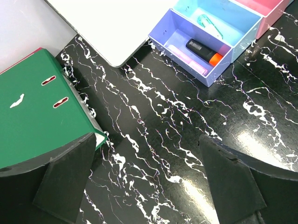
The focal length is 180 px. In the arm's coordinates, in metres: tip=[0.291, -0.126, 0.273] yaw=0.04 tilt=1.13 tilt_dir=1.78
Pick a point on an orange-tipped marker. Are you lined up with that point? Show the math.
Orange-tipped marker: at (203, 50)
Going straight down, the gripper lands at: (189, 149)
Error right in the picture ≈ 0.044 m
Error up in the picture ≈ 0.215 m
Picture right, in the arm's axes = (cos(yaw), sin(yaw)) = (cos(0.04), sin(0.04)) = (0.999, 0.040)
Picture up, in the arm's axes = (-sin(yaw), cos(yaw)) = (-0.040, 0.999)
Move = error right × picture right + error up × picture up = 0.044 × (0.999, 0.040) + 0.215 × (-0.040, 0.999) = (0.035, 0.217) m
Target = tip + move = (0.291, -0.126) + (0.035, 0.217) = (0.326, 0.091) m
Distance to move = √(0.035² + 0.217²) = 0.220 m
Lined up (within 0.02 m)? 0.220 ≥ 0.02, so no
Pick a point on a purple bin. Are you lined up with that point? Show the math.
Purple bin: at (173, 29)
Going straight down, the gripper lands at: (189, 149)
Error right in the picture ≈ -0.024 m
Error up in the picture ≈ 0.290 m
Picture right, in the arm's axes = (cos(yaw), sin(yaw)) = (cos(0.04), sin(0.04)) = (0.999, 0.040)
Picture up, in the arm's axes = (-sin(yaw), cos(yaw)) = (-0.040, 0.999)
Move = error right × picture right + error up × picture up = -0.024 × (0.999, 0.040) + 0.290 × (-0.040, 0.999) = (-0.036, 0.289) m
Target = tip + move = (0.291, -0.126) + (-0.036, 0.289) = (0.255, 0.163) m
Distance to move = √((-0.036)² + 0.289²) = 0.291 m
Lined up (within 0.02 m)? 0.291 ≥ 0.02, so no
